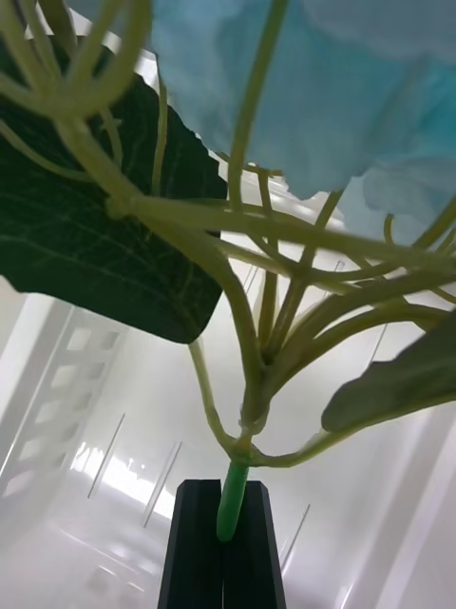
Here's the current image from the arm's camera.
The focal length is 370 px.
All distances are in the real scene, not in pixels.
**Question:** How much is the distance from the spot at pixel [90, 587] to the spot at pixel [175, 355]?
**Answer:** That's roughly 17.4cm.

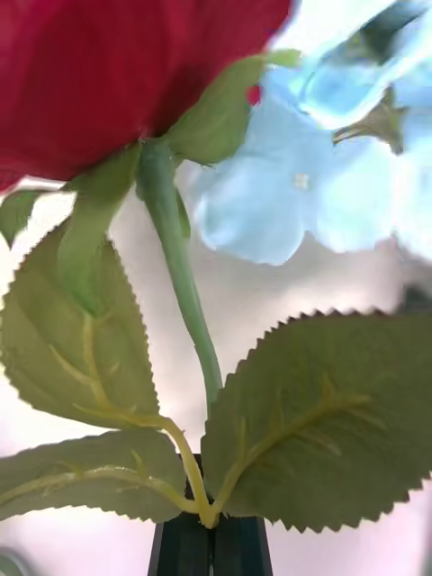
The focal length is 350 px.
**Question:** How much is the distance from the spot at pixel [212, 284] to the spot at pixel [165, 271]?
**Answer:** That's roughly 2.4cm.

